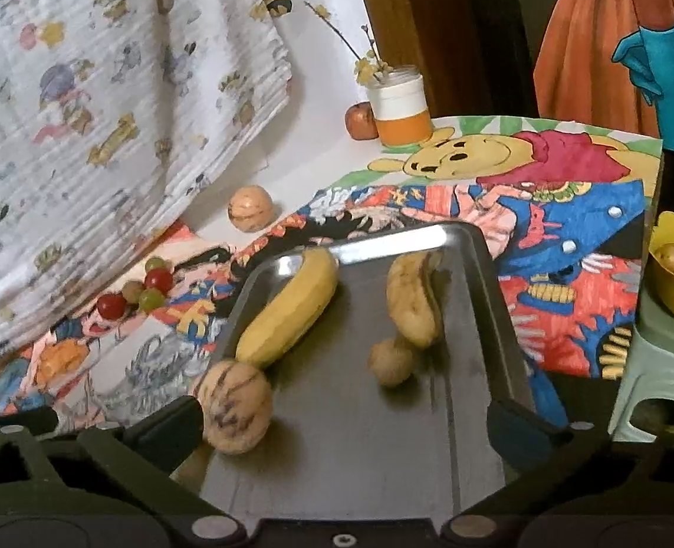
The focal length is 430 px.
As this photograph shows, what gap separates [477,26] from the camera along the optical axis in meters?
0.701

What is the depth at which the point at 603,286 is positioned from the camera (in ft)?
0.849

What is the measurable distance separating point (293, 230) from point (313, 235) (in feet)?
0.103

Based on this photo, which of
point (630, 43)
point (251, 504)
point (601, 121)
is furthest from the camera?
point (601, 121)

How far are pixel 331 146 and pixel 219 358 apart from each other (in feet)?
1.556

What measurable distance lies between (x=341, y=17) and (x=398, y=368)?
0.616m

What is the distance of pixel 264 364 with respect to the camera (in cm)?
28.5

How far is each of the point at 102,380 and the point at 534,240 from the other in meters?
0.371

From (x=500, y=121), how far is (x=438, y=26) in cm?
20.4

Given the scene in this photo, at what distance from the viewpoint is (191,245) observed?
0.514 m

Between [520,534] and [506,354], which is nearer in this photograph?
[520,534]

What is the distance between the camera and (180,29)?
0.459 meters

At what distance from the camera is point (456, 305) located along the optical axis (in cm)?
29.1

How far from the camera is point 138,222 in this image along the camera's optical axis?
0.469 meters

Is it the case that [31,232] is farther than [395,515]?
Yes

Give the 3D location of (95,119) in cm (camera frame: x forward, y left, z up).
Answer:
(39.9, 25.7, 16.7)

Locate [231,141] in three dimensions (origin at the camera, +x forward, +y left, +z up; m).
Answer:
(0.532, 0.134, 0.168)

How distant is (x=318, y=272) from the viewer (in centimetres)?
32.7

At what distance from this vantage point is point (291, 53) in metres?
0.602

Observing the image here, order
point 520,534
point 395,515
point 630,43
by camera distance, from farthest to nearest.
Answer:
1. point 630,43
2. point 395,515
3. point 520,534

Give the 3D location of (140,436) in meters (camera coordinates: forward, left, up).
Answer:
(0.088, 0.044, -0.036)

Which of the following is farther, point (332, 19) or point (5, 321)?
point (332, 19)

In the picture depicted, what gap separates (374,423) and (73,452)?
18.5 centimetres
